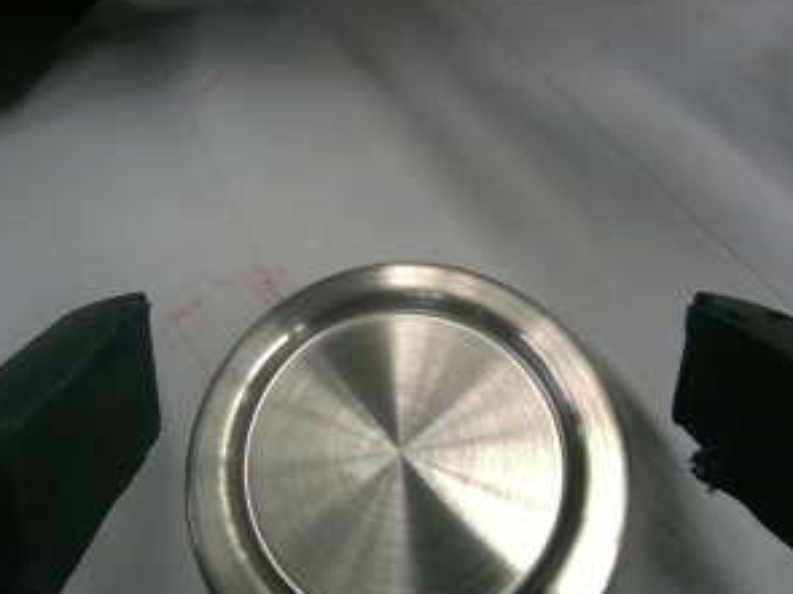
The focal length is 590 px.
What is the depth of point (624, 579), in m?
0.097
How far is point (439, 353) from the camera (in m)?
0.103
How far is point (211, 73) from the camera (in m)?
0.180
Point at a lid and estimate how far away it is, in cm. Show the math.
Pixel: (407, 463)
Edge pixels: (194, 437), (618, 432)
Span in the image = sqrt((618 - 194)^2 + (437 - 432)^2) = 424 px
True span: about 7.0 cm
Depth = focal length * true span / span in the image = 590 * 7.0 / 424 = 9.7 cm
